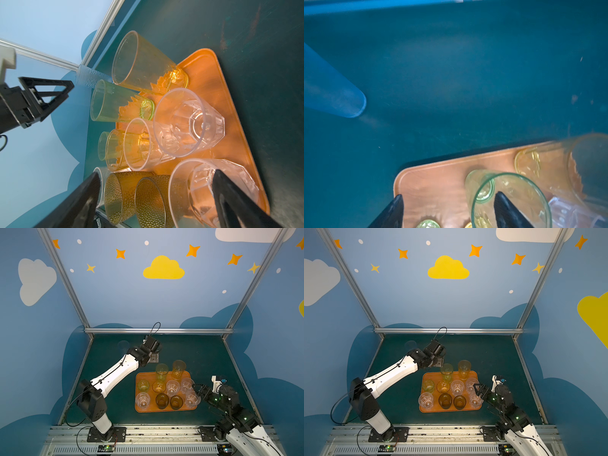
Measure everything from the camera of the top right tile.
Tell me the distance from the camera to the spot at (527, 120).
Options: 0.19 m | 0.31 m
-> 0.31 m
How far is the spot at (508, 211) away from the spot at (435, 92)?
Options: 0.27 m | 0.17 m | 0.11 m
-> 0.27 m
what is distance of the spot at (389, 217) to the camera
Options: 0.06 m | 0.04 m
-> 0.06 m
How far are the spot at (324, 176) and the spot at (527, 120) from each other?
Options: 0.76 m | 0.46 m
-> 0.46 m
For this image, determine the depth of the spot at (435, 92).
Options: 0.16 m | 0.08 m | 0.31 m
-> 0.31 m
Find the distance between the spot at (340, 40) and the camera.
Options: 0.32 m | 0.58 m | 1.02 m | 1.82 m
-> 0.32 m
